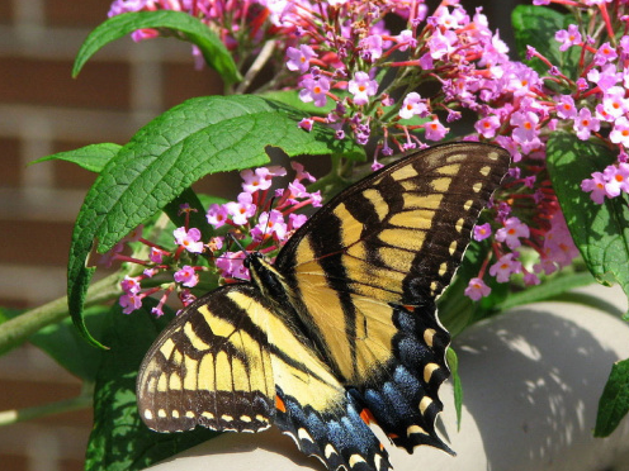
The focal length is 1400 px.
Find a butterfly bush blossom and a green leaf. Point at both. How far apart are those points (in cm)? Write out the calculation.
Butterfly bush blossom: pixel (225, 246), depth ≈ 32.7 cm
Green leaf: pixel (620, 262), depth ≈ 32.1 cm
Offset across the image ≈ 9.2 cm
Depth offset = 32.7 − 32.1 = 0.6 cm
Distance = √(offset across the image² + depth offset²) = √(9.2² + 0.6²) = 9.2 cm
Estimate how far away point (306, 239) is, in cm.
33.1
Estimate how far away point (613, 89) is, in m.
0.320
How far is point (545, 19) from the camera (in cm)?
37.5
